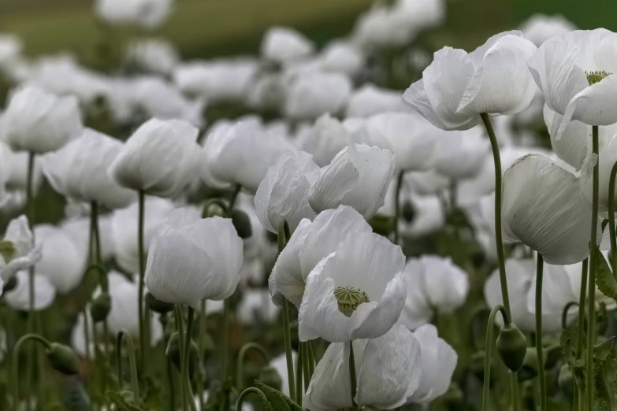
Q1. From the camera's point of view, is the surface at (165, 179) or the white poppy flower near (475, 82) farther away?
A1. surface at (165, 179)

Q2. need distance the seed pod near (511, 346) to the white poppy flower near (475, 82)
Measure in cm. A rough figure will do. Digits only.
A2. 17

Q3. What distance is there between the surface at (165, 179) and the surface at (433, 109) in cm? A rough figure will do. Digits only.
A3. 28

Q4. How far from the camera would you say the seed pod near (511, 346) is in cm? A rough figure will do. Digits only.
A4. 94

Q5. Estimate the distance from the camera to the surface at (545, 173). Measure in cm. A rough figure will do. Digits only.
A5. 95

Q6. What distance separates the surface at (319, 231) from the surface at (545, 173) in cm? A rough figure will do. Digits only.
A6. 16

Q7. Depth estimate for the surface at (319, 231), please. Measure in cm. A rough figure will do. Digits only.
A7. 88

Q8. Could you check if the surface at (433, 109) is closer to the camera than 240 centimeters?
A8. yes

